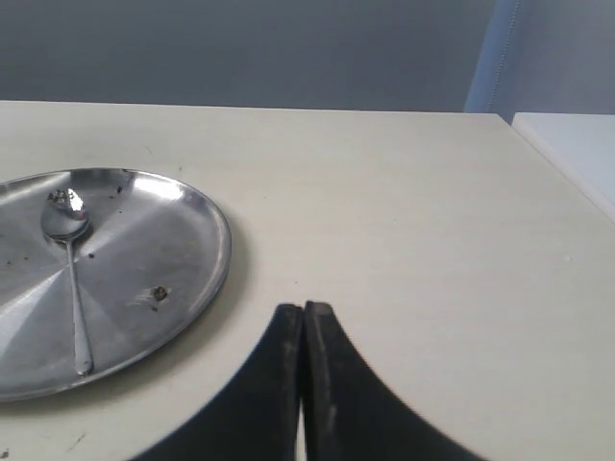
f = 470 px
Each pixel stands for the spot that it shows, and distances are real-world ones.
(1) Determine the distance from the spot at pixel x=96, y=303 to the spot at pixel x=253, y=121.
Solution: About 35.7 cm.
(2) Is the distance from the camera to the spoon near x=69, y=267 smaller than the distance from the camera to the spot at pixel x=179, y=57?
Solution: yep
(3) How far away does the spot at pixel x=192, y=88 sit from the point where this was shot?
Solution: Roughly 84.4 cm.
